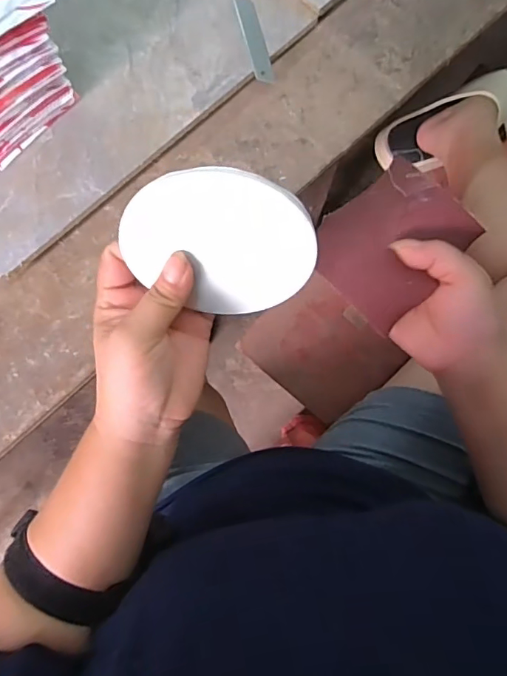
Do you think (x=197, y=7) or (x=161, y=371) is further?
(x=197, y=7)

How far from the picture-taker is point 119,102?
46.1cm

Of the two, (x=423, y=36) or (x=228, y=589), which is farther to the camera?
(x=423, y=36)

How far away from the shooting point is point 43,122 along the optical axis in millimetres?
450

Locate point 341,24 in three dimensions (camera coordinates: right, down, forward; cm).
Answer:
(9.0, -32.1, 49.3)

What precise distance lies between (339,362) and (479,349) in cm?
35.4

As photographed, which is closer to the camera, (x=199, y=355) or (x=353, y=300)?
(x=199, y=355)

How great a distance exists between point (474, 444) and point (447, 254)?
0.133 meters

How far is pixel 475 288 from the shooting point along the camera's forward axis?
0.300 meters

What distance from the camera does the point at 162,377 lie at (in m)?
0.261

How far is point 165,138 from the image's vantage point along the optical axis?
458mm

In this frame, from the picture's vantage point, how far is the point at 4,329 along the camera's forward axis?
1.451 feet

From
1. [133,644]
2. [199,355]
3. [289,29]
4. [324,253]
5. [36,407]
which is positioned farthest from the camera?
[289,29]

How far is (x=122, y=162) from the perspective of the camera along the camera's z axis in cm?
45.2

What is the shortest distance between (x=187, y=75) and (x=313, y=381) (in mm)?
400

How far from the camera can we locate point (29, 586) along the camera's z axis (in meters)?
0.277

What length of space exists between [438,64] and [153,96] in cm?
28.4

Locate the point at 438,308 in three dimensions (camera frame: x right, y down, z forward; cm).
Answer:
(12.0, -1.9, 31.3)

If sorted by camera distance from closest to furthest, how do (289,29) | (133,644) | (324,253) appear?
1. (133,644)
2. (324,253)
3. (289,29)

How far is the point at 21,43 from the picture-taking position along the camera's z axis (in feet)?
1.258

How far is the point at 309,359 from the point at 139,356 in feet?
1.445

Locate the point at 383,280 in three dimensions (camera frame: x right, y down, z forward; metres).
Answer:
(0.087, -0.038, 0.323)

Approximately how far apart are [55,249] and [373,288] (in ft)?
0.985
